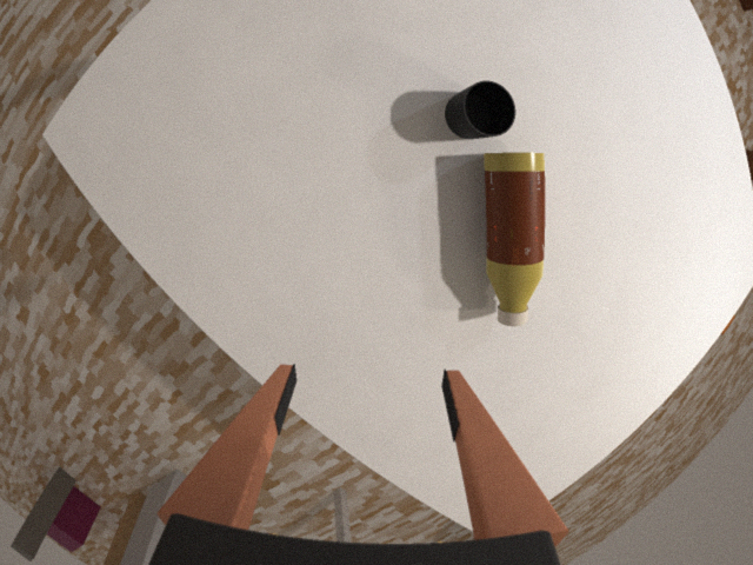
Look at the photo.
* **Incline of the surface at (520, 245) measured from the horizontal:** 20°
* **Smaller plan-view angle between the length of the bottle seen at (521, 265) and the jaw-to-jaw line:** 83°
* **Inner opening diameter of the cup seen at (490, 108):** 43 mm
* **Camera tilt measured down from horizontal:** 70°
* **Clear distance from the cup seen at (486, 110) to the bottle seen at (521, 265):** 13 mm
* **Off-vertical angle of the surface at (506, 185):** 45°
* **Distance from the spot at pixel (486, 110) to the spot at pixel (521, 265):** 141 mm
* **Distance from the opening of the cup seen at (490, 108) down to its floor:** 43 mm
